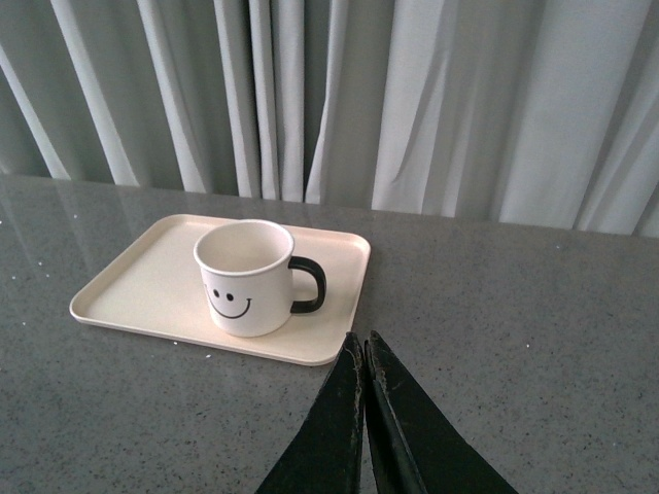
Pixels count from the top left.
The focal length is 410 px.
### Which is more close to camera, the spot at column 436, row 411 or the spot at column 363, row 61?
spot at column 436, row 411

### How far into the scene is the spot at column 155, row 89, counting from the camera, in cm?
61.9

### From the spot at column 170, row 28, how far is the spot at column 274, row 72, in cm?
14.9

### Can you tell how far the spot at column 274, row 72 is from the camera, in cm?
55.1

